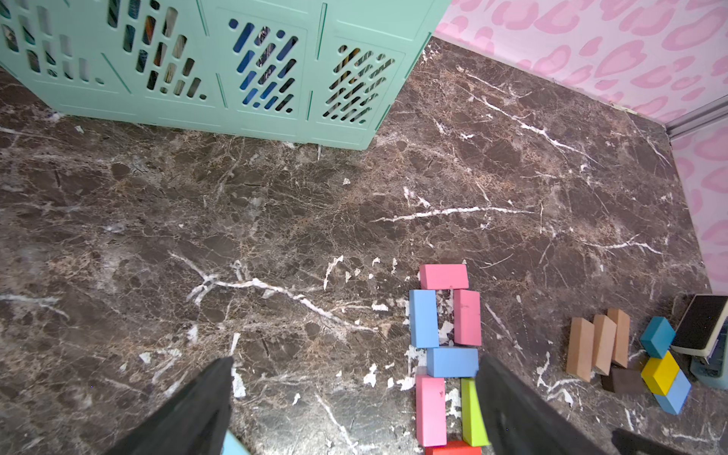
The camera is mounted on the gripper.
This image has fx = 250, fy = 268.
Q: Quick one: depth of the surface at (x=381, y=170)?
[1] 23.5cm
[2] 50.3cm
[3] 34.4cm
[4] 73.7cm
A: 3
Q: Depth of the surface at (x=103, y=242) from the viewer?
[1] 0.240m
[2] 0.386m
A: 1
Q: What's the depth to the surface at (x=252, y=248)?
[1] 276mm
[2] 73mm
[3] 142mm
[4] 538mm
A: 1
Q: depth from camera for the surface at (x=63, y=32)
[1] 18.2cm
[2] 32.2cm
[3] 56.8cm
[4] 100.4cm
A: 1
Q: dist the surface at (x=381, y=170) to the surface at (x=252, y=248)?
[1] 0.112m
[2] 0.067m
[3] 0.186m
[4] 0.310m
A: 3
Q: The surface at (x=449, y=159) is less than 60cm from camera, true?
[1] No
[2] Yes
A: 2
